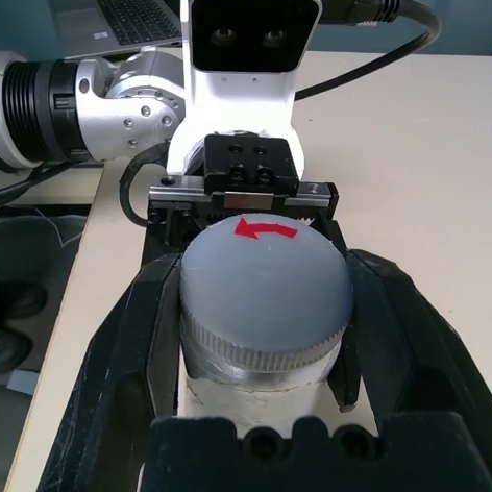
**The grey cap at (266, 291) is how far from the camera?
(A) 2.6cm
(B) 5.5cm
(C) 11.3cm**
(C)

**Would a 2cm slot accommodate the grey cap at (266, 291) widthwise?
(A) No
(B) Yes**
(A)

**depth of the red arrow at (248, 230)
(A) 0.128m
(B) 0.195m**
(A)

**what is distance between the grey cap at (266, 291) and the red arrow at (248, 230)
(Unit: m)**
0.023m

